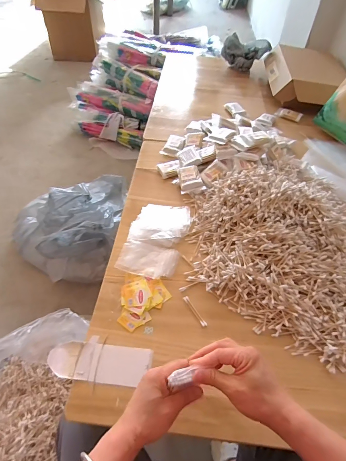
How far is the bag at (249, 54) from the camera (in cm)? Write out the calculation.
Opposite edges: (224, 40), (270, 50)
Real span ≈ 19.9 cm
Span in the image = sqrt((270 - 224)^2 + (50 - 40)^2) = 47 px
Focal length ≈ 290 px
Distance = focal length * real span / span in the image = 290 * 19.9 / 47 = 122.8 cm
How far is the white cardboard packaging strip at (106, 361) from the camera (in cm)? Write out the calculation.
Opposite edges: (49, 352), (150, 367)
Real span ≈ 18.1 cm
Span in the image = sqrt((150 - 49)^2 + (367 - 352)^2) = 102 px
Distance = focal length * real span / span in the image = 290 * 18.1 / 102 = 51.5 cm
